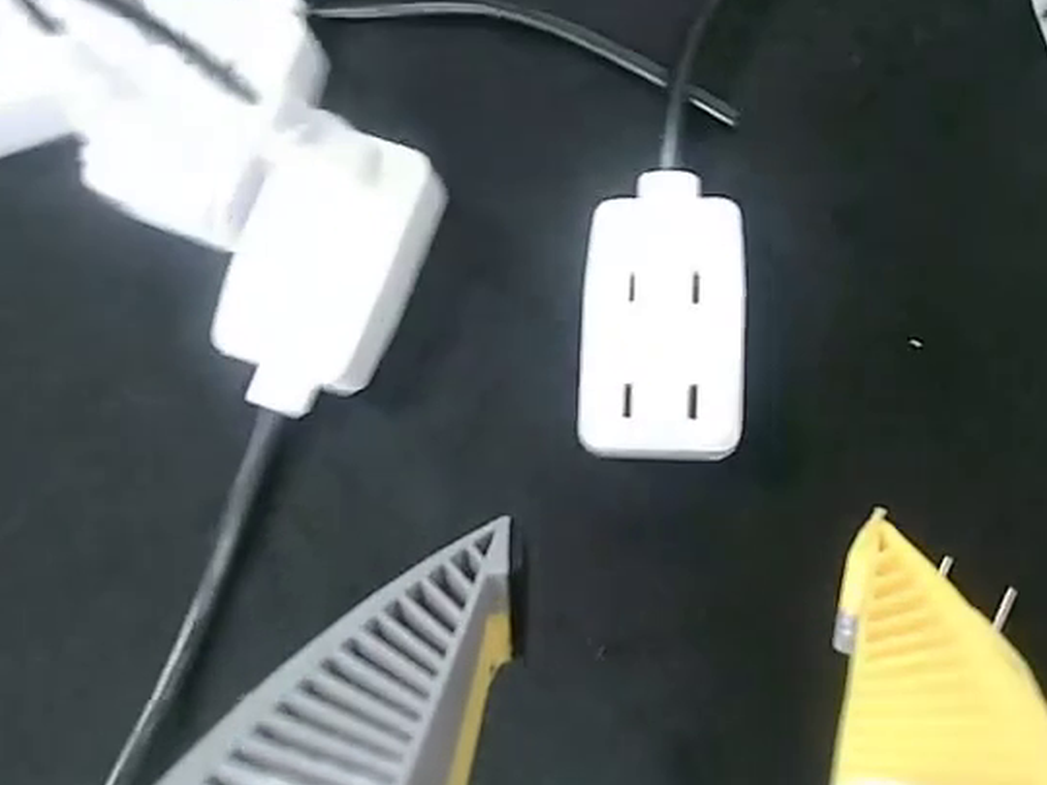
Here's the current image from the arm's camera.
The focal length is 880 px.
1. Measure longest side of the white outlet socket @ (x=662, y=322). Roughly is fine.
2 in
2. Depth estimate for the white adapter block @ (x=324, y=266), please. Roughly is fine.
7 in
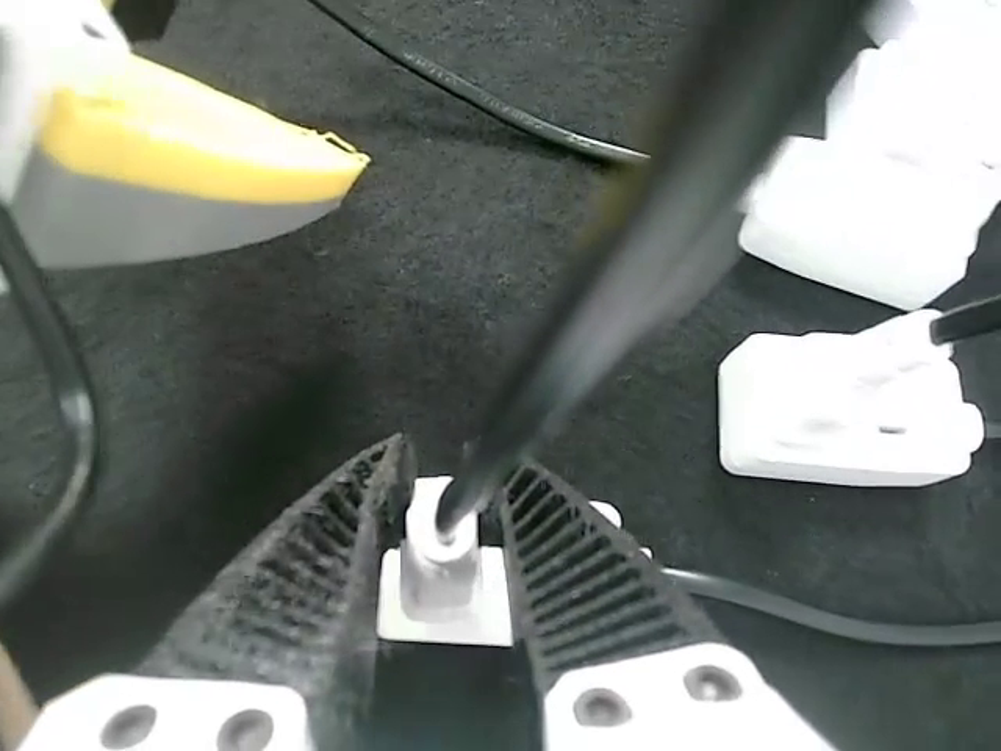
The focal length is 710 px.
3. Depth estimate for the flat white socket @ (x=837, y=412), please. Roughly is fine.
6 in
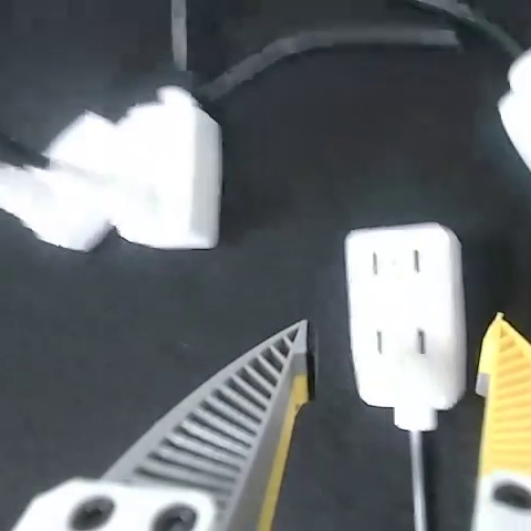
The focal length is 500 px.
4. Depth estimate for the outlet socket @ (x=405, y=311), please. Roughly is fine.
5 in
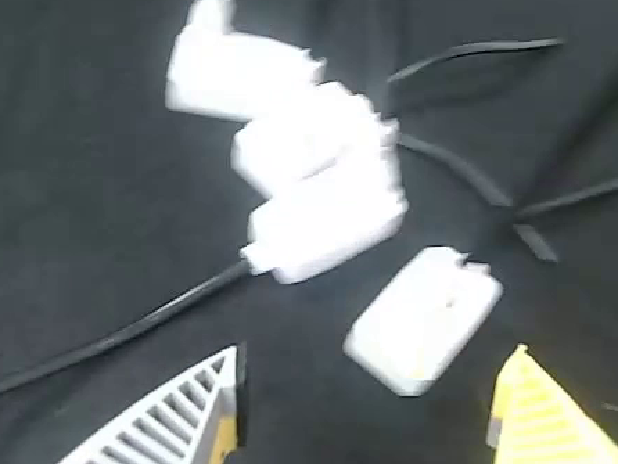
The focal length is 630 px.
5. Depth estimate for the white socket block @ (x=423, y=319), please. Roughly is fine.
8 in
